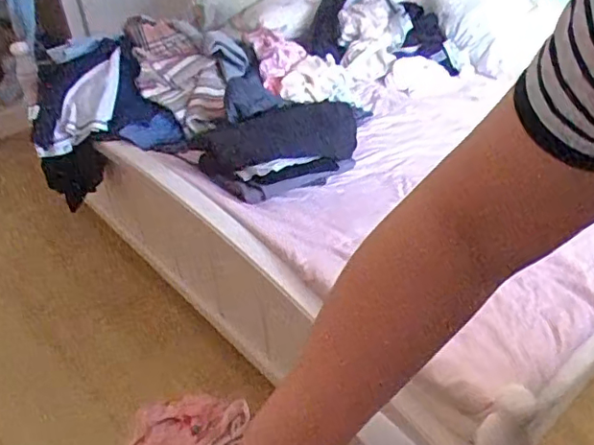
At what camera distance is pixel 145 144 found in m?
1.270

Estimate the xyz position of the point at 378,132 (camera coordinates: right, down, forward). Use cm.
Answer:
(19.6, -21.6, 135.8)

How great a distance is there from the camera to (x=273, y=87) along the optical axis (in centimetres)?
142.8

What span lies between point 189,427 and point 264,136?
62.7cm

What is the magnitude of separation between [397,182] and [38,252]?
3.222 feet

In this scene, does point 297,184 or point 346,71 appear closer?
point 297,184

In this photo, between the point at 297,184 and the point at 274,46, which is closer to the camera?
the point at 297,184

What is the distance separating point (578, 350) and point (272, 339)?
600 millimetres

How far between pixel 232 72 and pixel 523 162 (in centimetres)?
119.8

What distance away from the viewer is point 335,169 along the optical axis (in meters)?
1.226

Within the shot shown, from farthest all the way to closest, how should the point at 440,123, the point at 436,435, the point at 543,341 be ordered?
the point at 440,123
the point at 543,341
the point at 436,435

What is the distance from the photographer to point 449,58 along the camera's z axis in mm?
1578

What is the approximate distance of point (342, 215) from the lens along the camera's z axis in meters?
1.135

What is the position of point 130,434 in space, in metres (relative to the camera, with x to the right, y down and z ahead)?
(-0.341, 0.437, 1.170)

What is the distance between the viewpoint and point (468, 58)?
1.558 m

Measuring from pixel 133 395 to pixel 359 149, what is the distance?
739 millimetres

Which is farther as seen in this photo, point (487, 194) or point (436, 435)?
point (436, 435)

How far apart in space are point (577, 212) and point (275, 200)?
0.838 metres

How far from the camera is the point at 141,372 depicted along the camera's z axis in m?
1.274

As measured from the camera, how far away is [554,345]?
0.869 m

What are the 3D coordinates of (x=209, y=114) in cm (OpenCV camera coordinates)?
(-20.8, -25.7, 135.2)

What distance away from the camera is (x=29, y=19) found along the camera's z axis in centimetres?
196.0

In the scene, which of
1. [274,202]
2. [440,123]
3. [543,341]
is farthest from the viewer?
[440,123]
